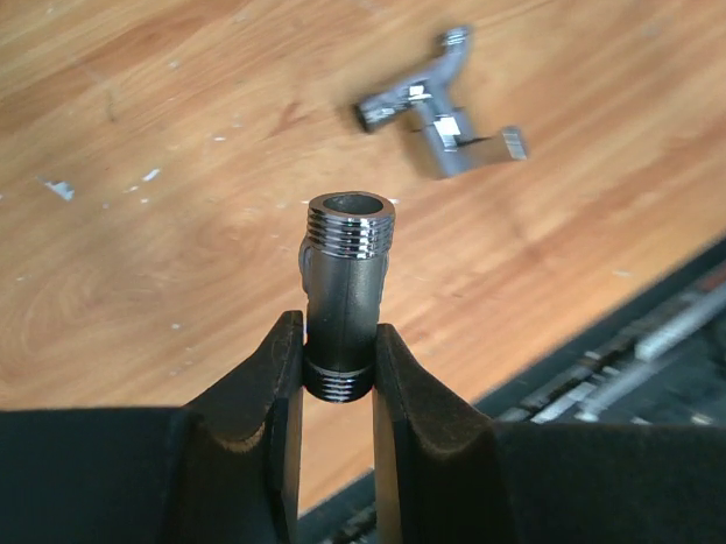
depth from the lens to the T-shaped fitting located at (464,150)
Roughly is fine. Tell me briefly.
248 millimetres.

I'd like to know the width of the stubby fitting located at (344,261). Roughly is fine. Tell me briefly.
Something like 18 millimetres.

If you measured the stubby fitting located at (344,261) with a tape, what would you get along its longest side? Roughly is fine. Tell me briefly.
close to 52 millimetres

